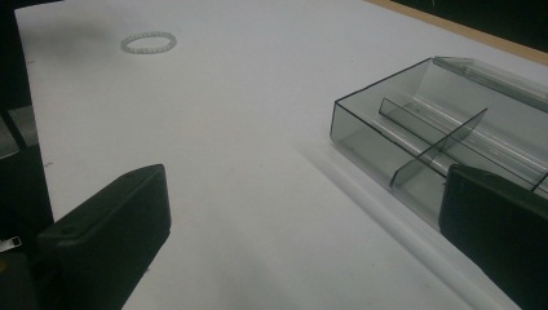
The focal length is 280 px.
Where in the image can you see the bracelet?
(149, 43)

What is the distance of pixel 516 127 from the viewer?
0.718 feet

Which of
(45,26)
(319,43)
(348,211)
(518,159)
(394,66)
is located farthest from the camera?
(45,26)

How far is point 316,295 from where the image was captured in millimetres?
152

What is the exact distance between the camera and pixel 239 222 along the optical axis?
7.20 inches

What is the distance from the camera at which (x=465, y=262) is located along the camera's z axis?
166 millimetres

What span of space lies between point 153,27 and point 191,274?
0.38m

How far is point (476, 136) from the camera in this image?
0.785 ft

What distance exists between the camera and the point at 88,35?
1.256 feet

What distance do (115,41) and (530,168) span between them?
1.523ft

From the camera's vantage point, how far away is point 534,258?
6.1cm

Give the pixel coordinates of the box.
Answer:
[427, 138]

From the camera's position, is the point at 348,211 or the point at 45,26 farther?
the point at 45,26

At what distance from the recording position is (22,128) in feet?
3.83

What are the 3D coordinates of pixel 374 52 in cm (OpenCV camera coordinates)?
(12.8, -13.0, 35.6)

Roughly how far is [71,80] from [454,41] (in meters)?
0.48

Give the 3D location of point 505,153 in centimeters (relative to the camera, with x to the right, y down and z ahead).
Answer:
(18.9, -0.1, 22.7)

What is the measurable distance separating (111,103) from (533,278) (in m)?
0.31

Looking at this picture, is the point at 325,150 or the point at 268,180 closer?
the point at 268,180
